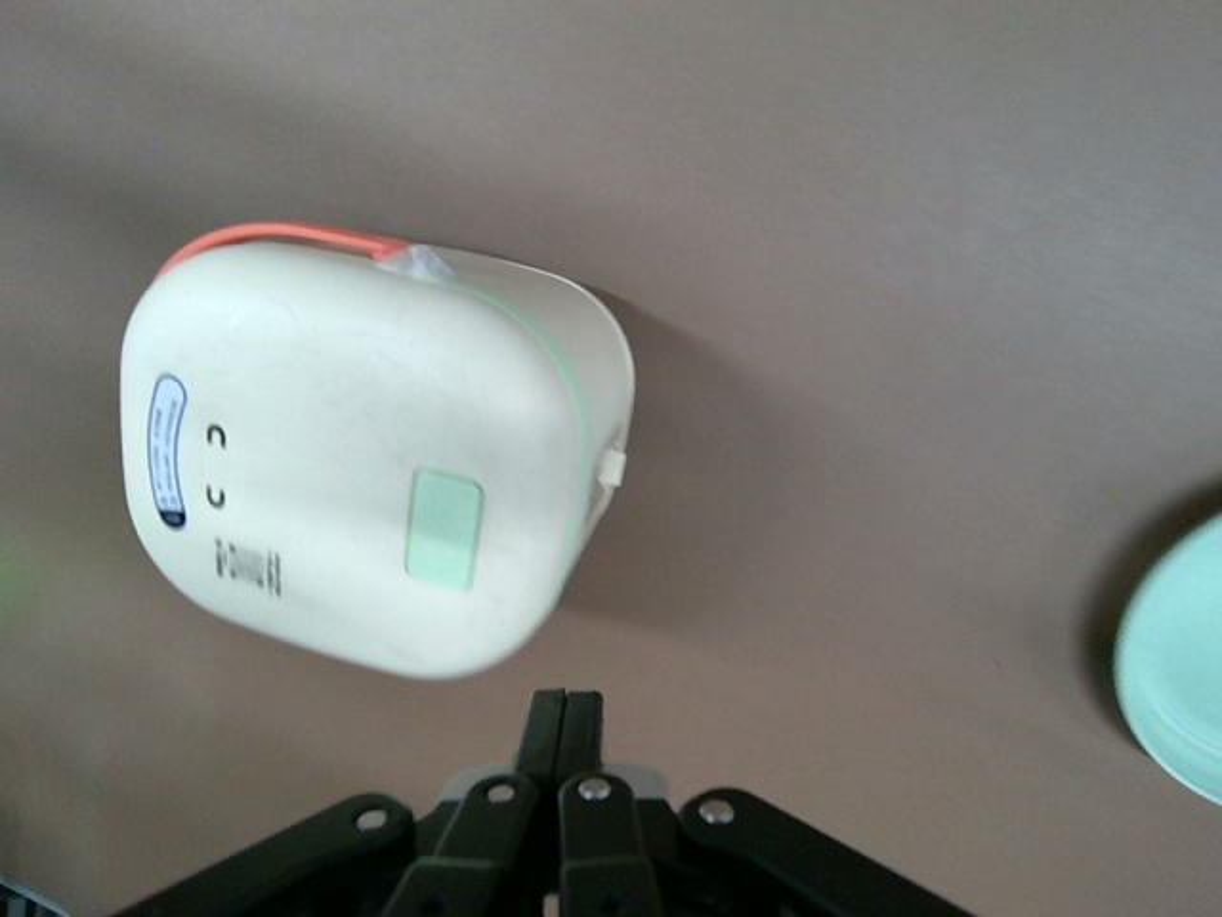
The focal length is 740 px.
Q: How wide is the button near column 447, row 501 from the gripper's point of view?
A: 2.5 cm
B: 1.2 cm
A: A
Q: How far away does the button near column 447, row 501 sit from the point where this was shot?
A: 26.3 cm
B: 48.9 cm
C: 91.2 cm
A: A
